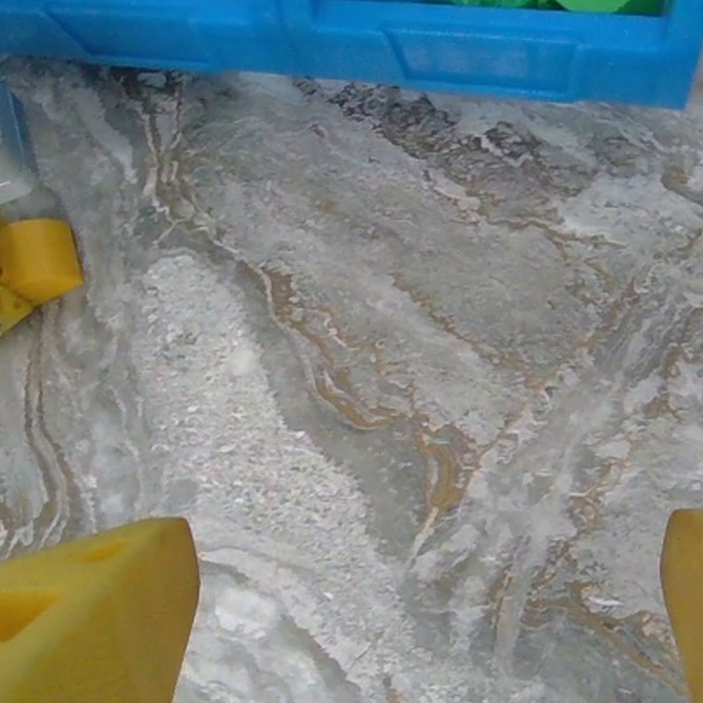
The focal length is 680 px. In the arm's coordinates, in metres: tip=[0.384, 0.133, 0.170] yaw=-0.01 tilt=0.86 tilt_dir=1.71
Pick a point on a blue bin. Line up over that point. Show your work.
Blue bin: at (438, 49)
Going straight down, the gripper lands at: (505, 567)
Gap right in the picture ≈ -0.010 m
Gap up in the picture ≈ 0.178 m
Picture right, in the arm's axes = (cos(yaw), sin(yaw)) = (cos(-0.01), sin(-0.01)) = (1.000, -0.010)
Picture up, in the arm's axes = (-sin(yaw), cos(yaw)) = (0.010, 1.000)
Move = gap right × picture right + gap up × picture up = -0.010 × (1.000, -0.010) + 0.178 × (0.010, 1.000) = (-0.008, 0.178) m
Target = tip + move = (0.384, 0.133) + (-0.008, 0.178) = (0.376, 0.311) m
Distance to move = √((-0.008)² + 0.178²) = 0.178 m
Lined up to begin with (within 0.02 m)? 0.178 ≥ 0.02, so no
